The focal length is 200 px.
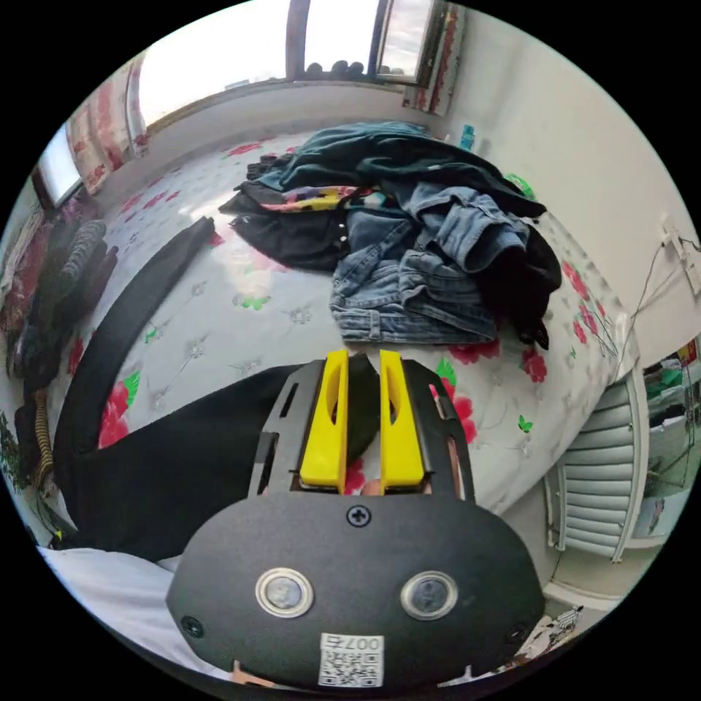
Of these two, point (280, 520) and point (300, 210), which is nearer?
point (280, 520)

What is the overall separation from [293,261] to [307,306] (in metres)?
0.11

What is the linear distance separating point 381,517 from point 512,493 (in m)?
0.39

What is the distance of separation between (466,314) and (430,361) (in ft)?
0.34

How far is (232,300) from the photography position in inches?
13.96

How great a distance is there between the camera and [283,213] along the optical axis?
0.41 m

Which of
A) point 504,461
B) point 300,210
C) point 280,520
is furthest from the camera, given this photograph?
point 300,210

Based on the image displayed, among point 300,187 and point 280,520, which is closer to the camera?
point 280,520

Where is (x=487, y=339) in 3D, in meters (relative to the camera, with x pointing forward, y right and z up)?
(0.332, 0.253, 0.034)

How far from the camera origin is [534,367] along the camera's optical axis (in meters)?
0.34

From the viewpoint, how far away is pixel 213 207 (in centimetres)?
48.0

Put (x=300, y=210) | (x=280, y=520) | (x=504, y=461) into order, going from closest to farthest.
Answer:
1. (x=280, y=520)
2. (x=504, y=461)
3. (x=300, y=210)

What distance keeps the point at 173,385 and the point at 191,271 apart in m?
0.28

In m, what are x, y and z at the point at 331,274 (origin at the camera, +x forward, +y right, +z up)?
(0.391, -0.039, 0.166)

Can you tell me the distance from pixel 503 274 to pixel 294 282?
1.237 feet

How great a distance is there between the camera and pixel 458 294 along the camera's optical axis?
0.30 meters

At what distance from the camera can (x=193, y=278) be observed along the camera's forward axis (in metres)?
0.37

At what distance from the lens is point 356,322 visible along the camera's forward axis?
32.3 cm

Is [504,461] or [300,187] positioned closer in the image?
[504,461]

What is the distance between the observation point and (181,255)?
372mm

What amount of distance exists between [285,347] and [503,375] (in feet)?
1.33

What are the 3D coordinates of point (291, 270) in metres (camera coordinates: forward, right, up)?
(0.390, -0.122, 0.179)

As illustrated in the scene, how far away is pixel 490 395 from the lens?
1.039 ft
